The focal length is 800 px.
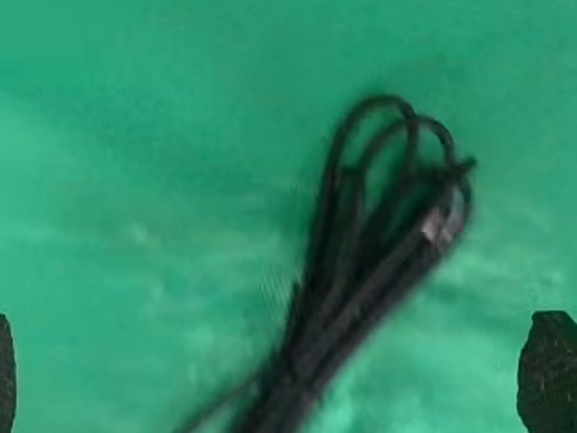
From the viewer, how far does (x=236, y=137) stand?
207 millimetres

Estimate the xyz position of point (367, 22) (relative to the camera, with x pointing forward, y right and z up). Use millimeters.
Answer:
(207, 19, 48)

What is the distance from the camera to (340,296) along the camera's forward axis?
0.217 meters

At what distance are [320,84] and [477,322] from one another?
0.265 ft

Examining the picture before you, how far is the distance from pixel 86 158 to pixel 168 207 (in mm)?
24

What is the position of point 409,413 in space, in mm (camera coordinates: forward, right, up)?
(231, 35, -57)

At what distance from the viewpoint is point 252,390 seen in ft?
0.719

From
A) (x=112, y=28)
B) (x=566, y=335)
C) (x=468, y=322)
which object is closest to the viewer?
(x=566, y=335)

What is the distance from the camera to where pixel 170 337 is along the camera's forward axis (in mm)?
213

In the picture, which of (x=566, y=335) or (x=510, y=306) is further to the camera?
(x=510, y=306)

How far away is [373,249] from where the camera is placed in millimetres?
217

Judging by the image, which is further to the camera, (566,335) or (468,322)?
(468,322)

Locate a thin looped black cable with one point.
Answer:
(346, 316)

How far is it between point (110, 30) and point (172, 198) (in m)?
0.044

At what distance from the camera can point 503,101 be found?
21.8 cm

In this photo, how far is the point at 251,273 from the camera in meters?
0.214

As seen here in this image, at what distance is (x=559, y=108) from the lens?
22.1cm

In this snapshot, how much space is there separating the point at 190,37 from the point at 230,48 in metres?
0.010
